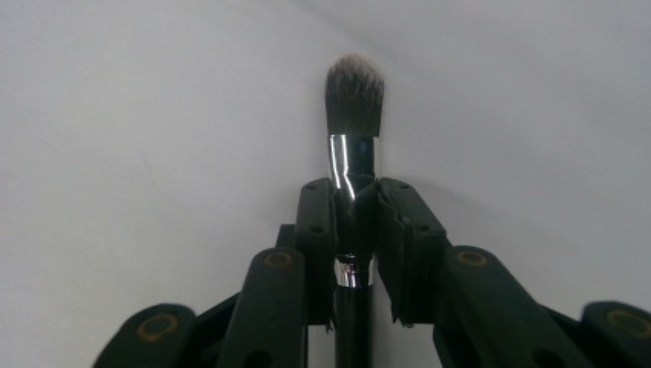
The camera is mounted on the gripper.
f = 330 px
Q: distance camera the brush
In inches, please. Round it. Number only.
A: 4
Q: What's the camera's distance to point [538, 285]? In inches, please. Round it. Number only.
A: 4
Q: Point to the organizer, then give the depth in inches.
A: no organizer in this image
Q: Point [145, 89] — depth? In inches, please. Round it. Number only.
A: 4
